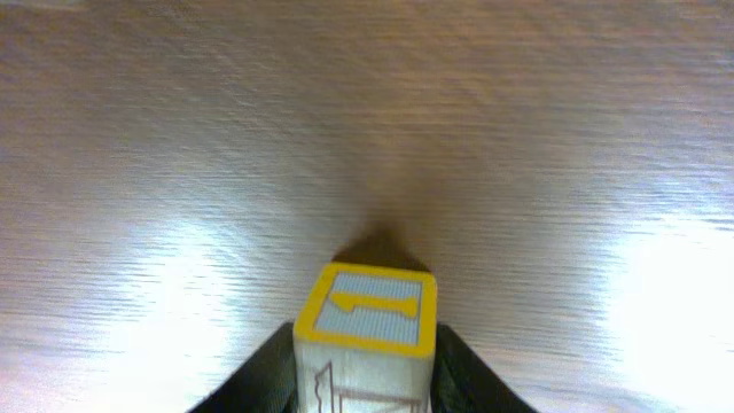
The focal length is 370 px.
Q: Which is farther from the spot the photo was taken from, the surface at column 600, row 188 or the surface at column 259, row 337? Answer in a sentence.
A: The surface at column 259, row 337 is deeper.
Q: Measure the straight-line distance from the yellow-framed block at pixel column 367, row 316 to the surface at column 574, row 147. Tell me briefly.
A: Roughly 0.058 m.
